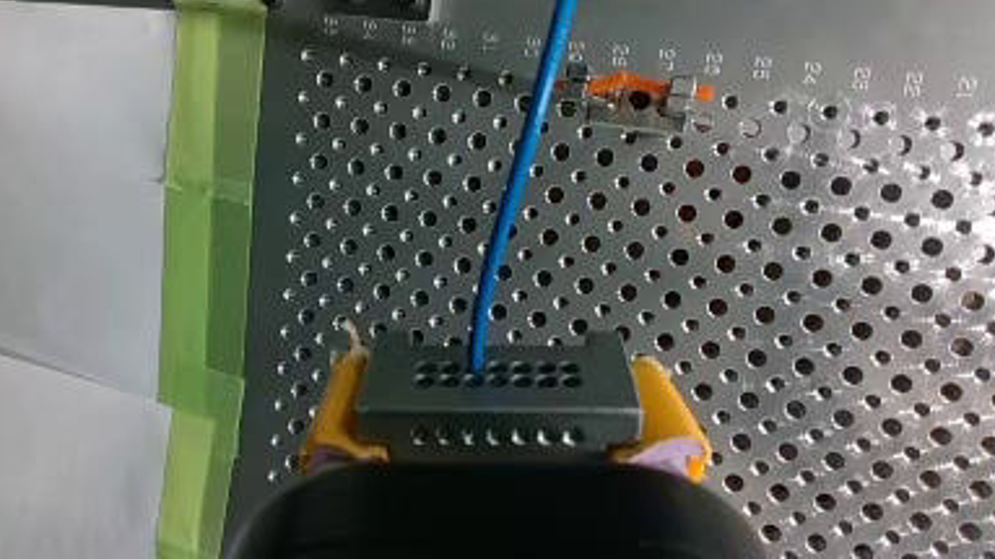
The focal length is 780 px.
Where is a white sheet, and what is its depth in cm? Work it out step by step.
Pixel: (53, 71)
Endpoints: (36, 362), (54, 6)
Size in pixels = √((54 − 36)² + (362 − 6)²) = 356 px
True size ≈ 19.9 cm
Distance from the camera = focal length × true size / size in pixels = 780 × 19.9 / 356 = 43.6 cm
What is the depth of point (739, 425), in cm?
36.0
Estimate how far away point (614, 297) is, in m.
0.365
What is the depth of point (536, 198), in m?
0.367
